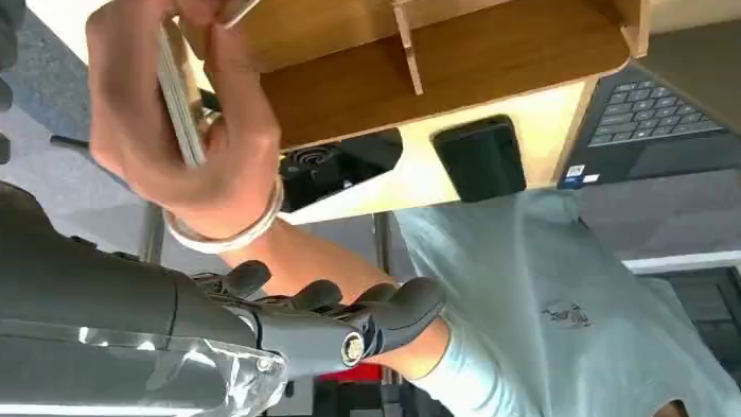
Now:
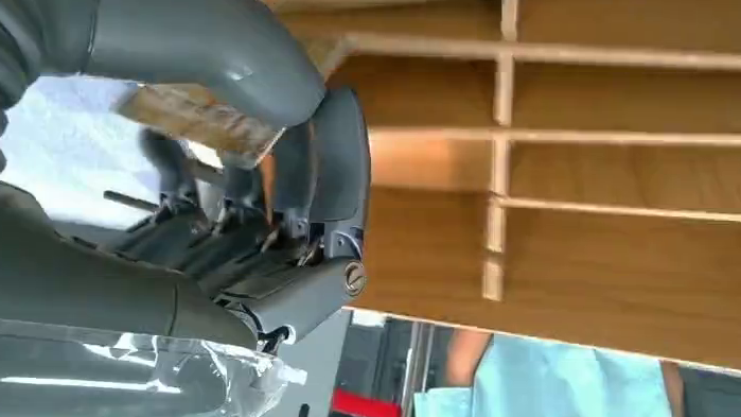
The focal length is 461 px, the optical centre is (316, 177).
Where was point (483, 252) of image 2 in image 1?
[390, 68]
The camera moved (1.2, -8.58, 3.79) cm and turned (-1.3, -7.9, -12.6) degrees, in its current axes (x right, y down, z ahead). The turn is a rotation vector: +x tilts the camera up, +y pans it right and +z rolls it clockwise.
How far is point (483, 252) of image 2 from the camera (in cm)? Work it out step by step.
Same point in image 1: (390, 68)
Lens distortion: small
With the camera's turn undone = (390, 68) rotated by (1.3, 7.9, 12.6) degrees = (482, 80)
Disparity in y = 80 - 252 = -172 px
Pixels from centre = 80 - 177 = -97 px
Depth = (focal length × move down - pixels from centre × move ahead) / disparity = (461 × (-8.58) - (-97) × 3.79) / (-172) = (-3955.38 - (-367.63)) / (-172) = -3587.75 / (-172) = 20.9 cm
